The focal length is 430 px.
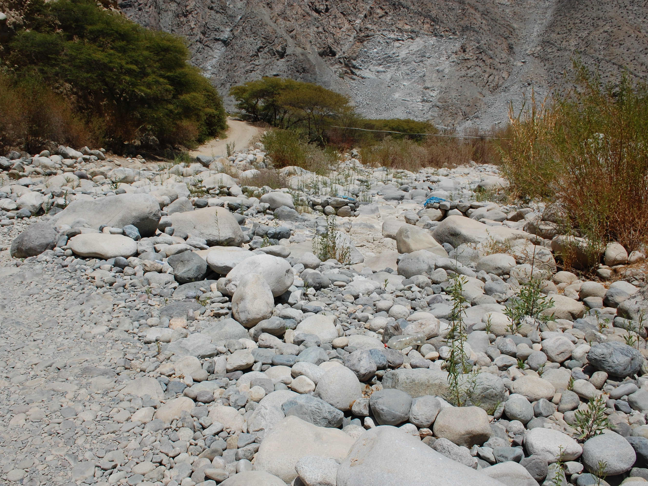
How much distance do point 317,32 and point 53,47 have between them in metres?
28.4

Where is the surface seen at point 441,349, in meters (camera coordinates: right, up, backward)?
(0.70, -0.63, -2.61)

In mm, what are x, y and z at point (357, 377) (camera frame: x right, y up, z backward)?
(176, -716, -2316)

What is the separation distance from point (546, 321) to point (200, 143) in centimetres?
1585

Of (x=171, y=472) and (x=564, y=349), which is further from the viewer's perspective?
(x=564, y=349)

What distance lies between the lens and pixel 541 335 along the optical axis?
275cm

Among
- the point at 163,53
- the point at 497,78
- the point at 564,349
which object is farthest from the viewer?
the point at 497,78

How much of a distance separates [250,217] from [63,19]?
32.9 feet

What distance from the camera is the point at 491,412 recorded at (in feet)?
6.89

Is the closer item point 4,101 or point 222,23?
point 4,101

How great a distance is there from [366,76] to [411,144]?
22.0 m

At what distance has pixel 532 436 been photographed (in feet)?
6.03

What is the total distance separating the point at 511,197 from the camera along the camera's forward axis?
22.8 feet

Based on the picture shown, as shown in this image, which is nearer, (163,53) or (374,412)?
(374,412)

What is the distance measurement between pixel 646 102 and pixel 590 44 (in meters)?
33.6

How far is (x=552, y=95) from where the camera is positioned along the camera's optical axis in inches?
318

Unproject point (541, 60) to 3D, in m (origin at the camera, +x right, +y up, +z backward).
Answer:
(16.10, 13.50, -32.72)

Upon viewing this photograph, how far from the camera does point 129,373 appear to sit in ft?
7.80

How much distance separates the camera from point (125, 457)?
1805mm

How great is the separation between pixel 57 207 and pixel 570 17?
3943 centimetres

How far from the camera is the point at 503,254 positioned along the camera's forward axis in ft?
13.6

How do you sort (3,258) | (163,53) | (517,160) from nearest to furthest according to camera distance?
1. (3,258)
2. (517,160)
3. (163,53)

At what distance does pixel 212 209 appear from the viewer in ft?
15.5
